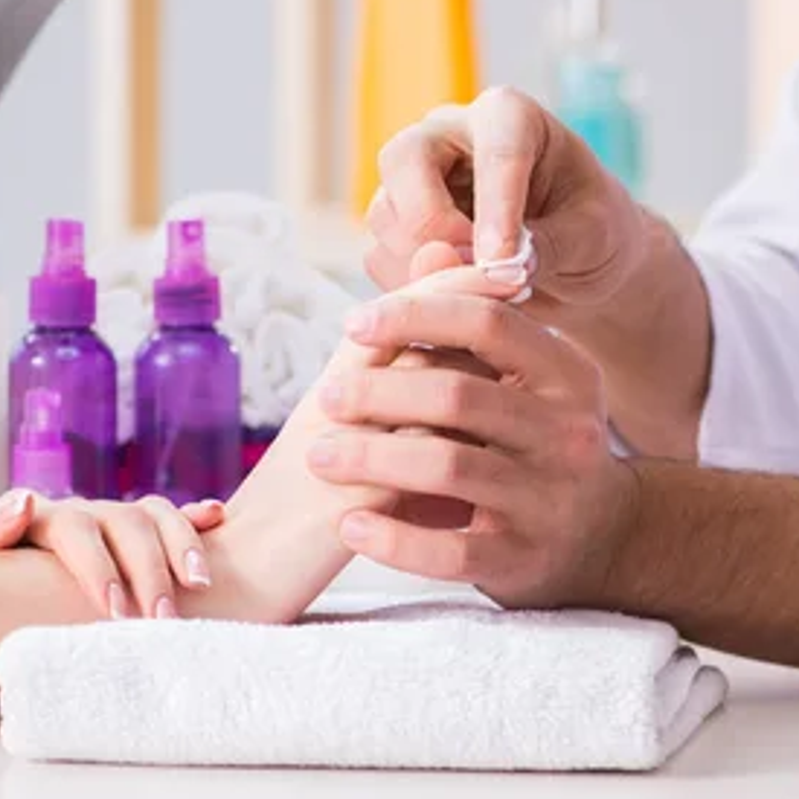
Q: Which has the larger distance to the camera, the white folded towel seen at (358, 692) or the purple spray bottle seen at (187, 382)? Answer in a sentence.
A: Of the two, the white folded towel seen at (358, 692) and the purple spray bottle seen at (187, 382), the farther is the purple spray bottle.
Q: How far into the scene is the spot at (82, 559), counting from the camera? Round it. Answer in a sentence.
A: In this image, the depth of the spot at (82, 559) is roughly 1.4 meters.
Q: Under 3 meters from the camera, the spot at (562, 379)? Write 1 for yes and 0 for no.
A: 1
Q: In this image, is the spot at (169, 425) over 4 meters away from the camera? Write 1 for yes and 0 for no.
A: 0
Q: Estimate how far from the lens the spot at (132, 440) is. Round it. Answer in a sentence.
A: From where the picture was taken, the spot at (132, 440) is about 1.7 meters away.
